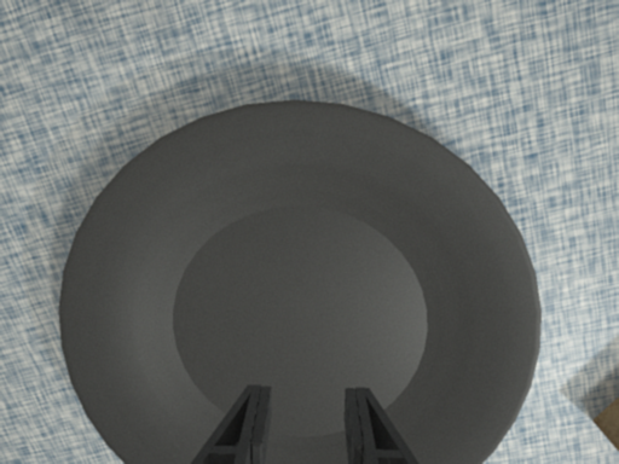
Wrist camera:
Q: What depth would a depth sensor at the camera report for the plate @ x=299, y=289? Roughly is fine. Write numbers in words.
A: Twenty-four centimetres.
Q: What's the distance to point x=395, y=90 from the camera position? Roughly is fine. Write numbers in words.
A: Twenty-two centimetres.
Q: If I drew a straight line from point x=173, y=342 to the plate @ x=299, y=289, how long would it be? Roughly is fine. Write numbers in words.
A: Eight centimetres.
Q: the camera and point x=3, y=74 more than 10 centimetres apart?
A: Yes.
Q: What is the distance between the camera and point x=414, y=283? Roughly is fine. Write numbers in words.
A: Twenty-four centimetres.
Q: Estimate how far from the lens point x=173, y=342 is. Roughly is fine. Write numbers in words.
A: Twenty-five centimetres.
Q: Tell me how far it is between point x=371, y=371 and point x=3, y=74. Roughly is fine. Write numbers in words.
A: Twenty-four centimetres.
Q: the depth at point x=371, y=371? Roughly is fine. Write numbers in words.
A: Twenty-five centimetres.
